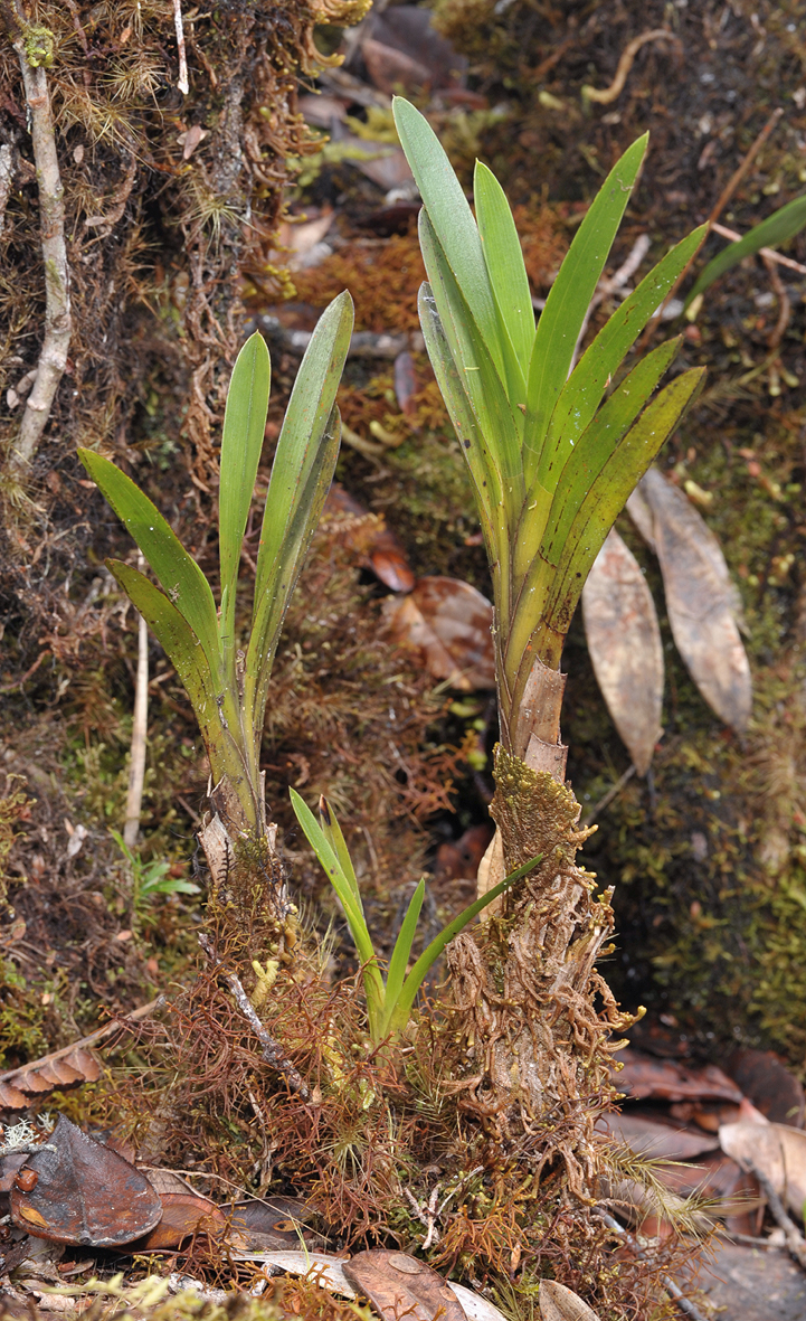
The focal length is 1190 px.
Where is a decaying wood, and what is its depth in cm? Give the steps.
Pixel: (539, 985)
Opposite edges: (520, 760), (539, 1168)
Apparent size = √((539 - 520)² + (1168 - 760)²) = 408 px
Actual size ≈ 12.0 cm
Distance = focal length · actual size / apparent size = 1190 · 12.0 / 408 = 35.0 cm
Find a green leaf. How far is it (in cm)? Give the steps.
Pixel: (297, 489)
Opposite edges: (254, 727), (345, 291)
Apparent size = √((345 - 254)² + (727 - 291)²) = 445 px
Actual size ≈ 13.4 cm
Distance = focal length · actual size / apparent size = 1190 · 13.4 / 445 = 35.8 cm
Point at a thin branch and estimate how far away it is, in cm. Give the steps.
Pixel: (139, 737)
Opposite edges: (131, 846), (144, 560)
Apparent size = √((144 - 131)² + (846 - 560)²) = 286 px
Actual size ≈ 10.8 cm
Distance = focal length · actual size / apparent size = 1190 · 10.8 / 286 = 44.9 cm
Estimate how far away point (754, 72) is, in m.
0.604
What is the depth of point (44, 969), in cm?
40.6
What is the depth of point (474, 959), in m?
0.357
